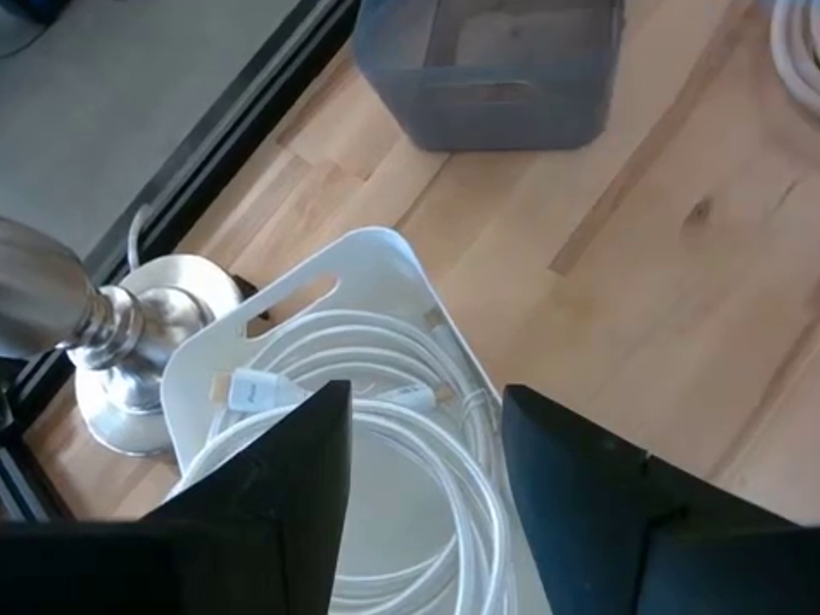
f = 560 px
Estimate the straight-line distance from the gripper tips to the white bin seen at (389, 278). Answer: Distance is 7.0 in.
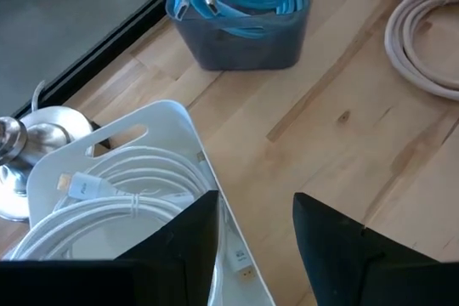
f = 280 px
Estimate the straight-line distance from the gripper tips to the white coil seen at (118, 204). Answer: Distance is 5.2 in.
